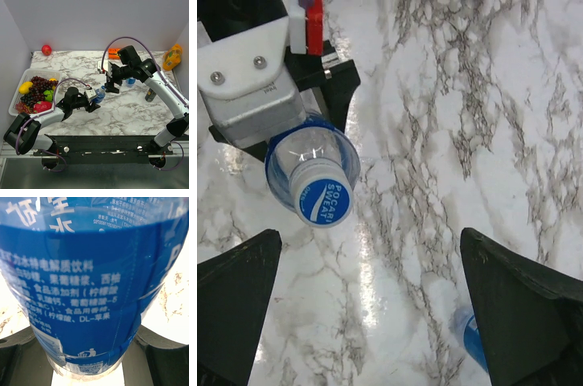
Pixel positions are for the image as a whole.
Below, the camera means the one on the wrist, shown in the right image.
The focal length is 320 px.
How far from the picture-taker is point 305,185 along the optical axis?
0.15 m

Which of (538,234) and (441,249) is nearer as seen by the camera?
(441,249)

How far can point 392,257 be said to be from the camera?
1.425 feet

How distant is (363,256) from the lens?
1.398ft

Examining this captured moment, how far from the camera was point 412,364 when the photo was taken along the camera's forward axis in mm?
445

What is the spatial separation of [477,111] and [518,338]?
1.344ft

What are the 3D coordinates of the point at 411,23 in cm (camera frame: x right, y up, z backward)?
(2.9, 23.1, -43.0)

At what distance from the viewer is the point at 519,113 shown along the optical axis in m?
0.47

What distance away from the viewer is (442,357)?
1.489ft

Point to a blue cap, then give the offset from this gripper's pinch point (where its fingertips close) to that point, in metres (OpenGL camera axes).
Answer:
(325,201), offset (-0.022, 0.016, -0.005)

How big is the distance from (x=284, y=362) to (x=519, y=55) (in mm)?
541

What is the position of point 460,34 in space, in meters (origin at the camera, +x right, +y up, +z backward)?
(0.099, 0.224, -0.446)

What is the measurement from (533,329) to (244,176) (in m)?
0.39

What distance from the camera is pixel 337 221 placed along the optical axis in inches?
6.30

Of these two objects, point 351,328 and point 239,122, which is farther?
point 351,328

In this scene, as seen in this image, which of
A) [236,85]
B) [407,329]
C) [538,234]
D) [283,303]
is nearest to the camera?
[236,85]

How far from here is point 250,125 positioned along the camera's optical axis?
0.478 ft

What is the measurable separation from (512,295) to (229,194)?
382 millimetres
